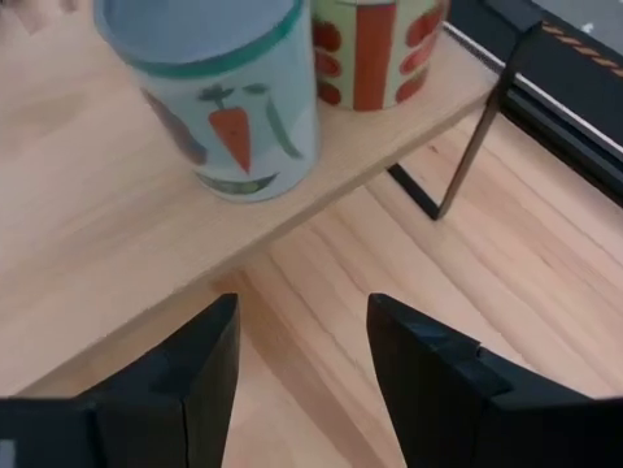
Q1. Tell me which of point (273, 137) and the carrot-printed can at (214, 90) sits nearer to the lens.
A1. Pretty sure it's the carrot-printed can at (214, 90).

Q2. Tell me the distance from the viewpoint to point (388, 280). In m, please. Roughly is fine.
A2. Approximately 0.32 m.

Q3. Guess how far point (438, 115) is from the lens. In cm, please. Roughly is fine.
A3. Its depth is about 20 cm.

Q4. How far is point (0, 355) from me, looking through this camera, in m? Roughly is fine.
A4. 0.17 m from the camera.

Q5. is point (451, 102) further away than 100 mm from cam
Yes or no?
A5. yes

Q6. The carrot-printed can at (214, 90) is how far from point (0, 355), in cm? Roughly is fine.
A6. Just about 15 cm.

